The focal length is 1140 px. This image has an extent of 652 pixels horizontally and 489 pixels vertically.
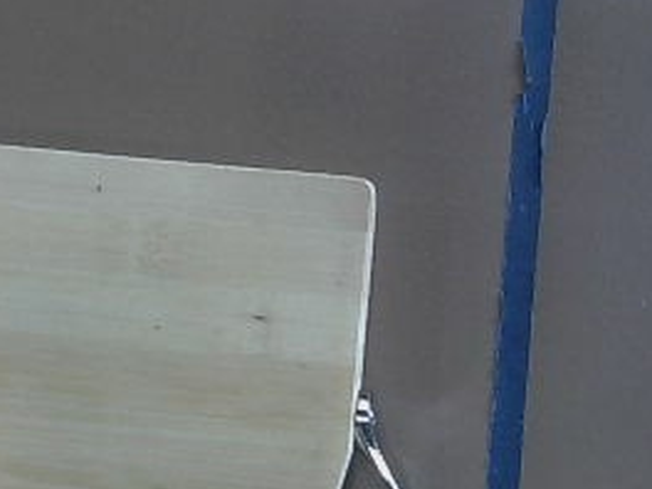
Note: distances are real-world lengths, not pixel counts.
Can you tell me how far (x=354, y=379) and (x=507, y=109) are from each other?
94 millimetres

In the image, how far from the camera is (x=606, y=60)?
342mm

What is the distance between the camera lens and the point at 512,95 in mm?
345

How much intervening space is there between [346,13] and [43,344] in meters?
0.136

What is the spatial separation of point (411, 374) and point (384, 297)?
0.081ft

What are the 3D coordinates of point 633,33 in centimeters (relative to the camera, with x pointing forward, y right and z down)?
(34.1, 9.3, -6.4)

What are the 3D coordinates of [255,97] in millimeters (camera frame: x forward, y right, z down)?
(354, -21, -45)

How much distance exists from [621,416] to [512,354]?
1.49 inches

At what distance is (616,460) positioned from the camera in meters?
0.339

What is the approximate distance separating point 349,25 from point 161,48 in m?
0.059

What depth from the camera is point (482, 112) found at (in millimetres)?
346

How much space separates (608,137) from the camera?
1.119ft

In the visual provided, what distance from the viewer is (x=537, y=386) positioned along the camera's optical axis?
342 millimetres

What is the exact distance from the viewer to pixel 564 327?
342 millimetres

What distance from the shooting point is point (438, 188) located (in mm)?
347

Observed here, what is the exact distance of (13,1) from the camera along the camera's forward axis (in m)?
0.364

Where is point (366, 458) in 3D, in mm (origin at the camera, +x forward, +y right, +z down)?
(343, 12, 65)
